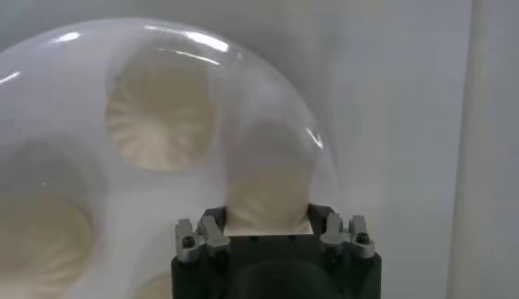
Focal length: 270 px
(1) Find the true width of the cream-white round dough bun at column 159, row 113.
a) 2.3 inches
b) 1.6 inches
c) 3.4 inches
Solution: c) 3.4 inches
